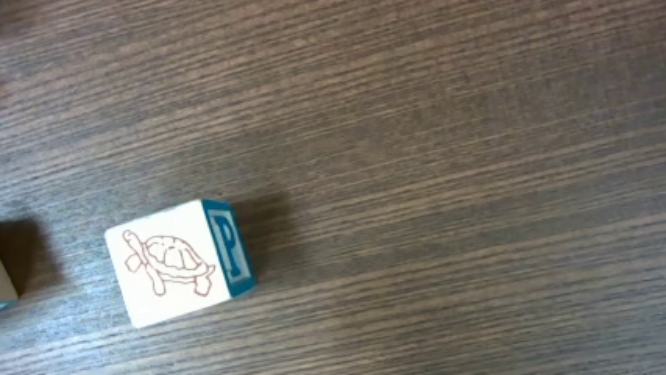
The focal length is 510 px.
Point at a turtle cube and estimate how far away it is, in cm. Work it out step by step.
Position in the image: (177, 247)
Edge pixels: (164, 211), (196, 310)
Apparent span = sqrt((196 - 164)**2 + (310 - 211)**2) = 104 px
True span ~ 2.9 cm
Depth = focal length * true span / apparent span = 510 * 2.9 / 104 = 14.2 cm
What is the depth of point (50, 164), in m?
0.177
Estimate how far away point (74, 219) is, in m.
0.177
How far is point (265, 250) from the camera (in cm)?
17.0
